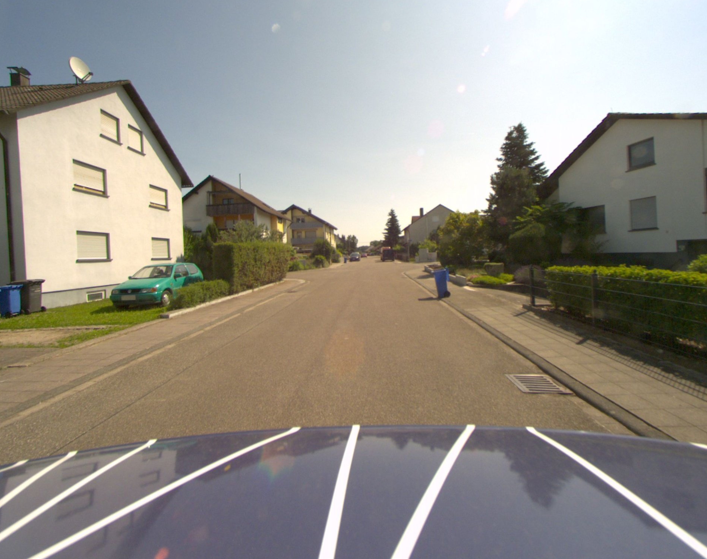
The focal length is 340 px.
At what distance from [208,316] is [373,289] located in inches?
277

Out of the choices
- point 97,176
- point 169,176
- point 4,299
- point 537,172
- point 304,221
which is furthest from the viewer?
point 304,221

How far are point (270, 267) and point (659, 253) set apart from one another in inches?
680

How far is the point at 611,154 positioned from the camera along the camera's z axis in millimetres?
15908

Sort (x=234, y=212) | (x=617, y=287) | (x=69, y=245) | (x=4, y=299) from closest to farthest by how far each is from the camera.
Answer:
(x=617, y=287) < (x=4, y=299) < (x=69, y=245) < (x=234, y=212)

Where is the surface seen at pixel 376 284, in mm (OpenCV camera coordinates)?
(1162, 215, 17228)

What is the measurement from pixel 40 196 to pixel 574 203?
2424 cm

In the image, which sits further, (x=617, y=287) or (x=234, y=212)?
(x=234, y=212)

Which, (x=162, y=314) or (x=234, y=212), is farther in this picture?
(x=234, y=212)

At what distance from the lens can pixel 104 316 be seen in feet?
34.3

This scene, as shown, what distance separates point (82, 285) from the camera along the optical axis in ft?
44.9

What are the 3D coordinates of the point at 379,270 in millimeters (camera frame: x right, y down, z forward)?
(2169, -793, 28329)

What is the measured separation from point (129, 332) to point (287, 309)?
4151 mm

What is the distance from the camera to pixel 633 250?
15335mm

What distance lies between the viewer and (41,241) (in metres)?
11.9

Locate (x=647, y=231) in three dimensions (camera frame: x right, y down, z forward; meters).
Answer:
(12.82, -2.10, 14.55)

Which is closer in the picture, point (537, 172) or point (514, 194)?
point (514, 194)

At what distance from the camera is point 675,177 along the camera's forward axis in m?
13.1

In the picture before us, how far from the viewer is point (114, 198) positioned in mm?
15341

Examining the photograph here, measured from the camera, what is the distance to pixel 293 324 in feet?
27.6

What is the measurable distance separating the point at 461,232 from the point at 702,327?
54.8ft

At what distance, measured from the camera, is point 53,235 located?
12.4 meters

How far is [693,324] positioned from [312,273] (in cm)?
2571
